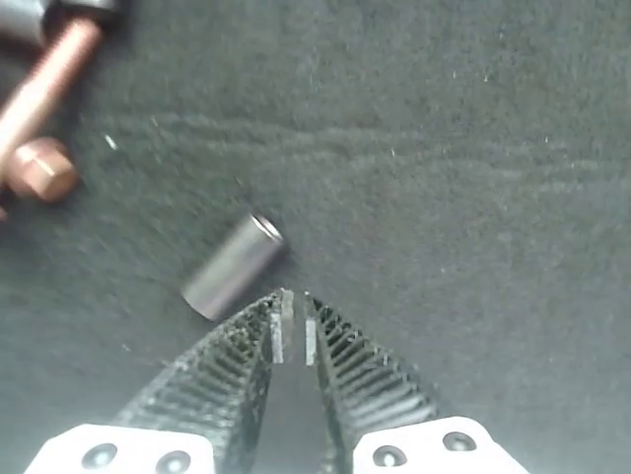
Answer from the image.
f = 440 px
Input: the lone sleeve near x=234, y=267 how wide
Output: Approx. 16 millimetres.
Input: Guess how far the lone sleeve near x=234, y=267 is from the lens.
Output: Approx. 147 millimetres.
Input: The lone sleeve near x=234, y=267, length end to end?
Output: Approx. 40 millimetres.
